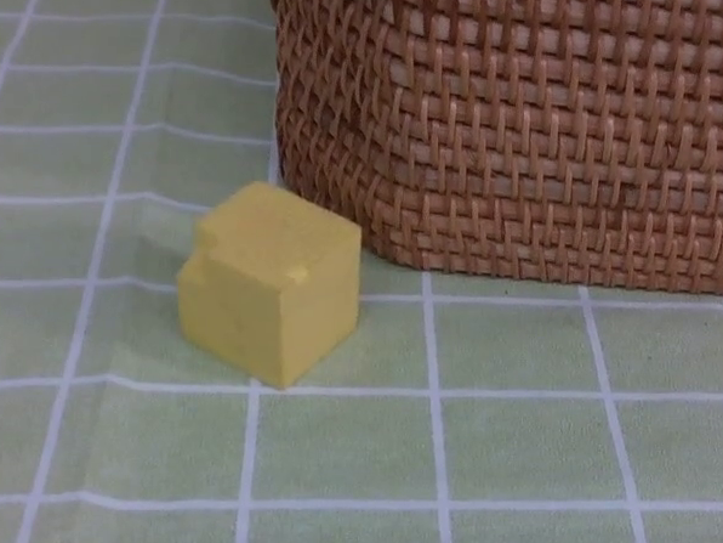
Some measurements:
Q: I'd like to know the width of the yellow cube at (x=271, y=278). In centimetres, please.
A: 4.8 centimetres.
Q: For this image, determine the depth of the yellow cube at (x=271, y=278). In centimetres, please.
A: 27.0 centimetres.
